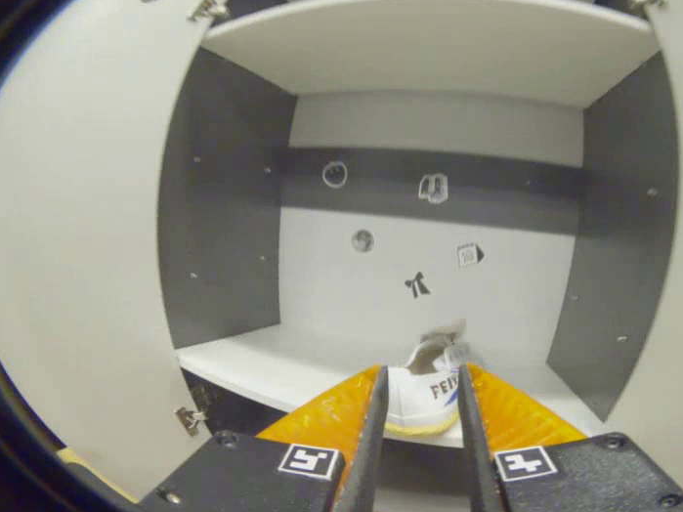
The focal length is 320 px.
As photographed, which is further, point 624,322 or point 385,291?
point 385,291

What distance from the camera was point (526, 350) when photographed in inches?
16.58

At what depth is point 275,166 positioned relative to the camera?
0.512m

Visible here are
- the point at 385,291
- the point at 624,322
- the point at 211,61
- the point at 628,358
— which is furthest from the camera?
the point at 385,291

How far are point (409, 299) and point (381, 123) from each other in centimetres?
32.7

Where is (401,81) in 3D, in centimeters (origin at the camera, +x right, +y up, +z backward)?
(7.4, 30.4, -40.6)

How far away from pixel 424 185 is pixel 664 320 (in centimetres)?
38.4

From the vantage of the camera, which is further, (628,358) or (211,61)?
(211,61)

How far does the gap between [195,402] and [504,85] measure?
0.661 metres

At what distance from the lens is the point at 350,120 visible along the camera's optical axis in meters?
0.483

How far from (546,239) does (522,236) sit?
0.127 feet

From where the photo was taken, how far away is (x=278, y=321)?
0.583 metres

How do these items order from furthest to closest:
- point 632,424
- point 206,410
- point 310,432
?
point 206,410, point 632,424, point 310,432

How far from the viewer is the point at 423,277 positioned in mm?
470

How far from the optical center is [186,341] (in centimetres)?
35.7

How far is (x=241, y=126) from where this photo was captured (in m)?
0.412

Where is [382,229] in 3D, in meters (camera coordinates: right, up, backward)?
(0.064, 0.048, -0.485)

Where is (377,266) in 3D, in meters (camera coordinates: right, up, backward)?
(0.057, -0.019, -0.498)

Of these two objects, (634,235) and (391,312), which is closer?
(634,235)

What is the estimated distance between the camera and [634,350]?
155 mm

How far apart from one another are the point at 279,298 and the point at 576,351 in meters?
0.499

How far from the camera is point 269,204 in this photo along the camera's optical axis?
0.519 meters

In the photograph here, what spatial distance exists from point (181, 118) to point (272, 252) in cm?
30.8
